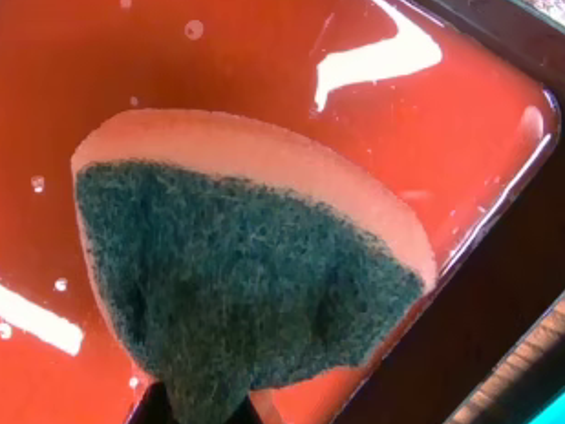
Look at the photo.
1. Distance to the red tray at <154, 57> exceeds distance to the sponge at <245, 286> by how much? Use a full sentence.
The depth gap between the sponge at <245, 286> and the farther red tray at <154, 57> is 8.9 centimeters.
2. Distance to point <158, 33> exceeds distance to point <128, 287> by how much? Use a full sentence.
The depth gap between point <128, 287> and the farther point <158, 33> is 8.7 centimeters.
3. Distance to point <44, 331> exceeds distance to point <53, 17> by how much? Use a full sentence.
The depth gap between point <53, 17> and the farther point <44, 331> is 3.6 centimeters.
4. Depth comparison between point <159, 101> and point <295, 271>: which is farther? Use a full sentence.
Of point <159, 101> and point <295, 271>, the camera is farther from point <159, 101>.
